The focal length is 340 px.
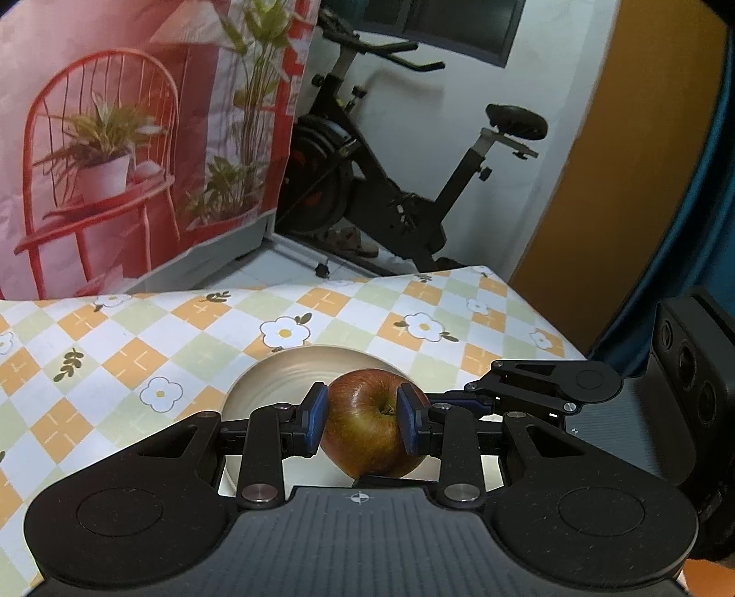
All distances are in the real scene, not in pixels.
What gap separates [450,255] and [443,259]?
1.67 inches

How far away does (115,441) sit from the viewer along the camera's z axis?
229 mm

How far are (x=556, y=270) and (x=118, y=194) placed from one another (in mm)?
1091

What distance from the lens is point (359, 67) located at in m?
1.222

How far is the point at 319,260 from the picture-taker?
134.3 centimetres

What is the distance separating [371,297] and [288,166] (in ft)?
3.313

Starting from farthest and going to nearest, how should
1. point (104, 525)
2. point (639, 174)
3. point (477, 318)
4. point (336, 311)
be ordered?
point (639, 174) → point (477, 318) → point (336, 311) → point (104, 525)

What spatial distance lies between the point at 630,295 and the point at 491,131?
65.0cm

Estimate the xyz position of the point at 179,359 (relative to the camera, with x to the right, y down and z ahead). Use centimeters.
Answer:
(-18.7, 5.1, 31.9)

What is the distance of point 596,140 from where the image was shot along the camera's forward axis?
586mm

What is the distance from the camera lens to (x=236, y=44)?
0.672 m

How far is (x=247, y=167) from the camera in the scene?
3.319 feet

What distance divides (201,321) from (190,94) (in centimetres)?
66.3

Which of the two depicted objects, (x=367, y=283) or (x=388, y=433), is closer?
(x=388, y=433)

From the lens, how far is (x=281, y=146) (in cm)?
109.9

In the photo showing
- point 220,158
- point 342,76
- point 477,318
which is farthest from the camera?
point 342,76

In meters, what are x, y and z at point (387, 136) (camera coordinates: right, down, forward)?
(0.117, -0.748, 1.340)

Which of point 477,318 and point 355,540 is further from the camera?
point 477,318

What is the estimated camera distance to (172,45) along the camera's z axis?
0.510m

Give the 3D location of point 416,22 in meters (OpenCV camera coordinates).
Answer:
(0.252, -1.279, 1.110)

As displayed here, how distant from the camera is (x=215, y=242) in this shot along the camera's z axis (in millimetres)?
1059

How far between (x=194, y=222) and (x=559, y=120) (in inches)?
53.22

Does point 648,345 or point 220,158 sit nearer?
point 648,345
